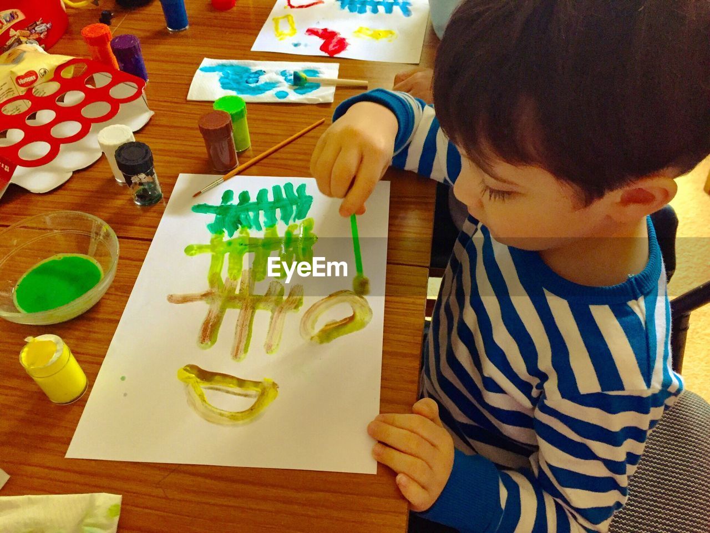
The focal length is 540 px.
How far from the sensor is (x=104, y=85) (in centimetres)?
87

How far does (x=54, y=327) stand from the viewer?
0.61 meters

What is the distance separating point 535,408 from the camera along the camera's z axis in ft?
2.00

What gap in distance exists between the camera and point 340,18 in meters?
1.05

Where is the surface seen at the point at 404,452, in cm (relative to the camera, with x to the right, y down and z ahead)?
(5, 18, 51)

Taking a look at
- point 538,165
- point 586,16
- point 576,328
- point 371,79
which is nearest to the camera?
point 586,16

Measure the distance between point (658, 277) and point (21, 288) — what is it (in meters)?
0.73

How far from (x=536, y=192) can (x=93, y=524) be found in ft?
1.63

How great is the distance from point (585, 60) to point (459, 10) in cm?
13

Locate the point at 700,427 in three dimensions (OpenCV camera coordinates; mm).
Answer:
(462, 215, 721)

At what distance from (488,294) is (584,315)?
127 mm

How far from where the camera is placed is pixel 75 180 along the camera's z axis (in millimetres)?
776

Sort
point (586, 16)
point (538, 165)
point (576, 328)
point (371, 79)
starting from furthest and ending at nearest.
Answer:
point (371, 79) > point (576, 328) > point (538, 165) > point (586, 16)

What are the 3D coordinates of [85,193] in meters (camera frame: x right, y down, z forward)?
(-0.38, -0.10, 0.76)

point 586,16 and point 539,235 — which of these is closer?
point 586,16

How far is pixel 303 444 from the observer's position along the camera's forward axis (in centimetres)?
52

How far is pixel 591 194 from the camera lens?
1.58 feet

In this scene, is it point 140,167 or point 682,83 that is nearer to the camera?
point 682,83

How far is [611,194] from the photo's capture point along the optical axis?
0.48 m

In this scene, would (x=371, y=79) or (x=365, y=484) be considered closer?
(x=365, y=484)

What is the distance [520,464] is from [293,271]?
15.1 inches

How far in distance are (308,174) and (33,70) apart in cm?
49

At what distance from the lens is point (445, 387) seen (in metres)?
0.73
